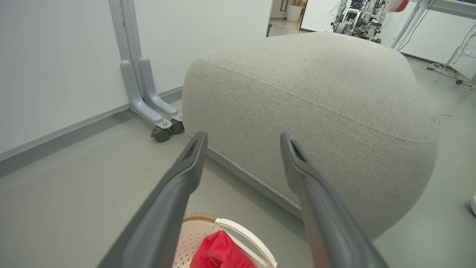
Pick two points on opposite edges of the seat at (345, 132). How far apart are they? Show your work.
Actual size ≈ 51.9 cm
Endpoints: (183, 86), (436, 159)
Apparent size = sqrt((436 - 183)^2 + (159 - 86)^2) = 263 px
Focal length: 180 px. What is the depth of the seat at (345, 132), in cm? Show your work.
Depth = focal length * actual size / apparent size = 180 * 51.9 / 263 = 35.5 cm
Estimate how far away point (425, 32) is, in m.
2.893
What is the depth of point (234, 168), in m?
0.474
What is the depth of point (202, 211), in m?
0.469
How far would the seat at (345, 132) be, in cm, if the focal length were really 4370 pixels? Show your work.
Depth = focal length * actual size / apparent size = 4370 * 51.9 / 263 = 862.4 cm
